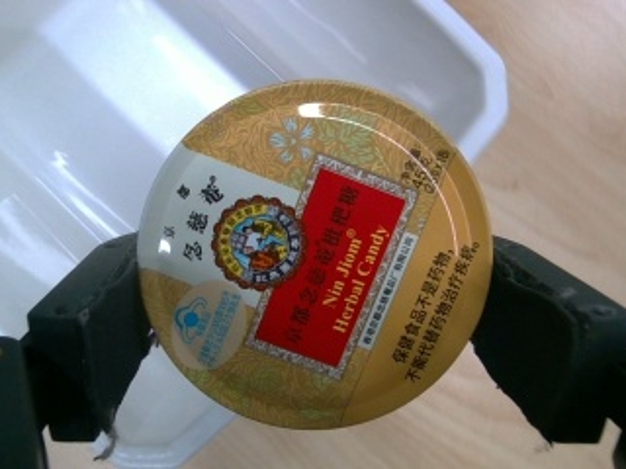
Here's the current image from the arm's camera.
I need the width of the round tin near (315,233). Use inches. My estimate is 2.5 inches.
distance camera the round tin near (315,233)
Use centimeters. The camera is 7.5 centimeters from the round tin near (315,233).
